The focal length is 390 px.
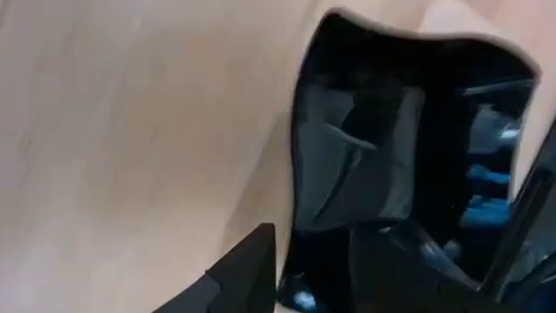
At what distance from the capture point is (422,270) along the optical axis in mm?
75

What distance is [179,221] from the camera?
0.123m

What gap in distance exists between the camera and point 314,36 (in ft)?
0.413

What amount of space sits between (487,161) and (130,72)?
0.123 metres

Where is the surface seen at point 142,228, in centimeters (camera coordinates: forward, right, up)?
(11.9, -4.2, -2.2)

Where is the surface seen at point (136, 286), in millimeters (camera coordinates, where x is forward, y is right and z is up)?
(122, -45, -42)

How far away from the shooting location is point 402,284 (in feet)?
0.229

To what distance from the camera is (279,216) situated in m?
0.135

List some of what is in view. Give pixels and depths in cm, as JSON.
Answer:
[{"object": "black dish", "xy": [378, 186], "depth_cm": 13.3}, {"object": "glossy black plate", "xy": [401, 164], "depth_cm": 13.4}]

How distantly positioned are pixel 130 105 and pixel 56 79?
0.063 feet

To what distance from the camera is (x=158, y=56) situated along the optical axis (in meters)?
0.112

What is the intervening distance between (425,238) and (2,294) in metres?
0.138

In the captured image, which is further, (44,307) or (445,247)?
(445,247)

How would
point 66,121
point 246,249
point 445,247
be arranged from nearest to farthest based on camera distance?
point 246,249
point 66,121
point 445,247

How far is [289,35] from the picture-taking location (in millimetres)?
124

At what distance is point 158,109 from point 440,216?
106 millimetres

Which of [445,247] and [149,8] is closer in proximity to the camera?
[149,8]

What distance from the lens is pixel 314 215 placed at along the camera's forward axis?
0.419 feet
